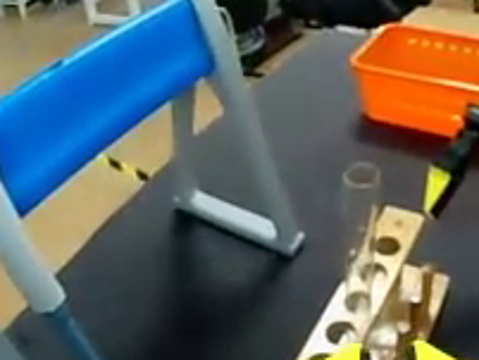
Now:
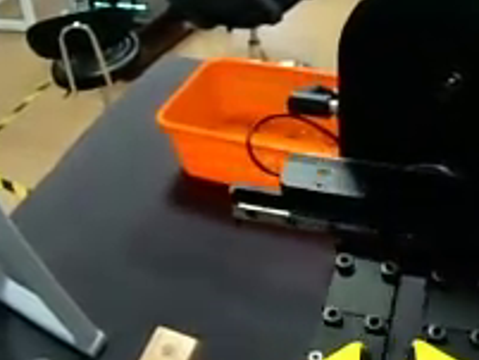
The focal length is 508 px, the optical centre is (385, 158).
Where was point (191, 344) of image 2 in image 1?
[418, 219]
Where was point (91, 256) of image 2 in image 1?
[281, 176]
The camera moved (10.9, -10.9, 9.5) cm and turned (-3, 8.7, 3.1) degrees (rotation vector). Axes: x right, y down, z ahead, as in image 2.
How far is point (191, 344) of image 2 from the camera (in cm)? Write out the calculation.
In image 1: (418, 219)
Lens distortion: too large to triangulate
Depth by eye ~ 34.1 cm
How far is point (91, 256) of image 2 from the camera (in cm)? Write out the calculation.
In image 1: (281, 176)
Lens distortion: too large to triangulate
Depth by eye ~ 48.7 cm
